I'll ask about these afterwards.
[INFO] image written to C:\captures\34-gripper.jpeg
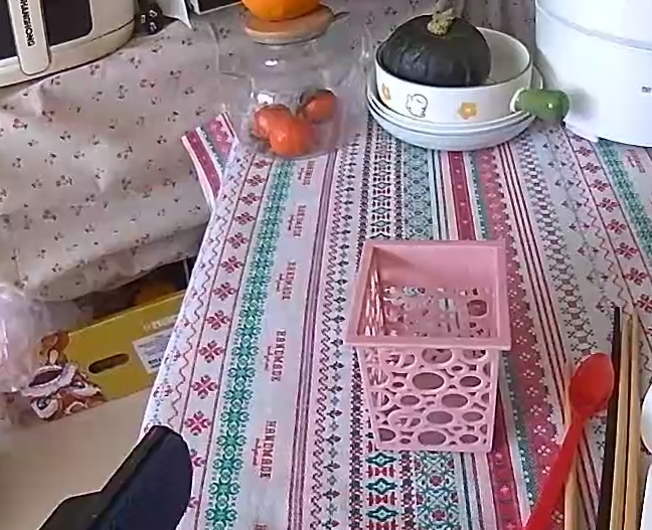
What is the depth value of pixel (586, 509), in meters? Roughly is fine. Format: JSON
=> {"answer_m": 0.30}
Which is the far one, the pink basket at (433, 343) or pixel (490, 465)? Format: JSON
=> {"answer": "pixel (490, 465)"}
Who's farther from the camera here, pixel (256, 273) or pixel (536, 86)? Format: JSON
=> {"answer": "pixel (536, 86)"}
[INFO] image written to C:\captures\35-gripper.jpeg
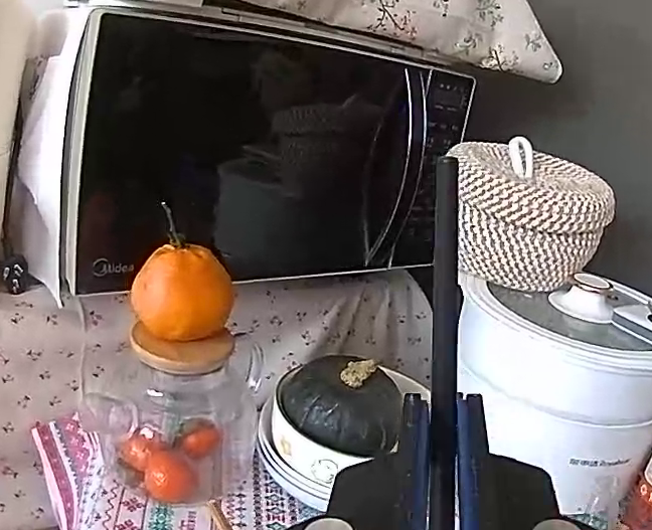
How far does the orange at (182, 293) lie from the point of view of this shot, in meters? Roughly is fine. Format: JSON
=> {"answer_m": 0.45}
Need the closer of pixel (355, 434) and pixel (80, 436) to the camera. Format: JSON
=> {"answer": "pixel (355, 434)"}
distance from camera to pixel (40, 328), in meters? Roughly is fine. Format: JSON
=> {"answer_m": 0.54}
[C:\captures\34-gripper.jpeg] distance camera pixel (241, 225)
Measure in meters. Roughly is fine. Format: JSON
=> {"answer_m": 0.52}
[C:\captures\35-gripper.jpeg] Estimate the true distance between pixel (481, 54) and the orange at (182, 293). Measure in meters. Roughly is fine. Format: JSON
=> {"answer_m": 0.43}
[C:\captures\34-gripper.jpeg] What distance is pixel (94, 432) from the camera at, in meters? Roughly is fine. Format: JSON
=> {"answer_m": 0.77}
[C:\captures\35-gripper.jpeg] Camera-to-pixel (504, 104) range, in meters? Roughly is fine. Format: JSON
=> {"answer_m": 0.88}
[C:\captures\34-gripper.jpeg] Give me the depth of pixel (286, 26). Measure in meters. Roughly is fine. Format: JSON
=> {"answer_m": 0.53}
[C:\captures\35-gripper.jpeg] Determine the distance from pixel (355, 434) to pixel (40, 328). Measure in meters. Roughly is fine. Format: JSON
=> {"answer_m": 0.31}
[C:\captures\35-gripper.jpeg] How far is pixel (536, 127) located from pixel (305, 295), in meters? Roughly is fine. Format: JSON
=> {"answer_m": 0.41}
